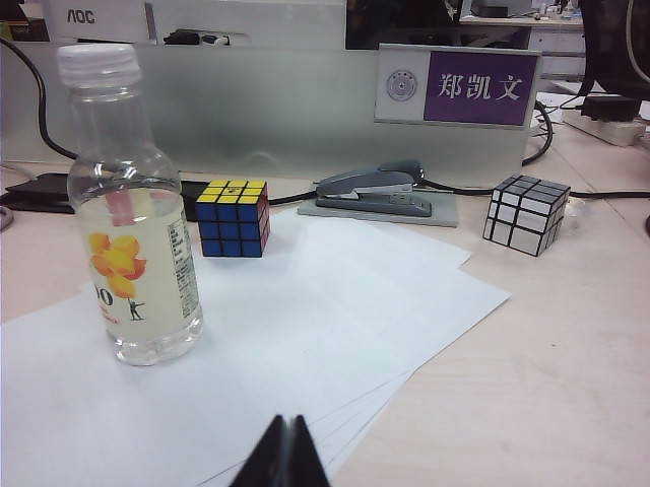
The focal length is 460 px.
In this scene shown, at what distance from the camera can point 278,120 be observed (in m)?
0.600

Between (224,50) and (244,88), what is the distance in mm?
49

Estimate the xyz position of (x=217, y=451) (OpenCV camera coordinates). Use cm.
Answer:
(-6.3, 11.8, 26.0)

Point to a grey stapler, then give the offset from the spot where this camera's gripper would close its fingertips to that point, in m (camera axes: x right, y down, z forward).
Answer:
(374, 192), offset (0.058, -0.094, 0.431)

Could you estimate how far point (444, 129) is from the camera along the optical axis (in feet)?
1.868

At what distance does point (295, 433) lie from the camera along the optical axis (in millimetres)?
270

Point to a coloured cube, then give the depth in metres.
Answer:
[233, 216], 0.424 metres

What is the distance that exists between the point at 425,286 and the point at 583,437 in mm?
167

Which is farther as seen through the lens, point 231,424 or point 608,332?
point 608,332

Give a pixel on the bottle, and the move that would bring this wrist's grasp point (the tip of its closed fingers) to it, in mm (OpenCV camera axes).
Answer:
(131,218), offset (-106, -51, 171)

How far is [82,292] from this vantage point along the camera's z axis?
1.287 ft

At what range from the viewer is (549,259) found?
0.447m

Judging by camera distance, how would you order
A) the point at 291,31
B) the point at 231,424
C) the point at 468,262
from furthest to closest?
1. the point at 291,31
2. the point at 468,262
3. the point at 231,424

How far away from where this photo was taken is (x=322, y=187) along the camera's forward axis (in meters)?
0.532

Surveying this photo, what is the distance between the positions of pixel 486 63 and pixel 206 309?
0.407 m

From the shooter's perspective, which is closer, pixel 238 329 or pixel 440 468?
pixel 440 468

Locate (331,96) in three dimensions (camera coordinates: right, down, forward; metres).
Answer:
(0.001, -0.180, 0.573)

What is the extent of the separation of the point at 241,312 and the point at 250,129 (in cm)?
32.2

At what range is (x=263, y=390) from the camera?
0.982ft

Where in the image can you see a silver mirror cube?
(524, 212)

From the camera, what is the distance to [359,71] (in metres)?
0.552
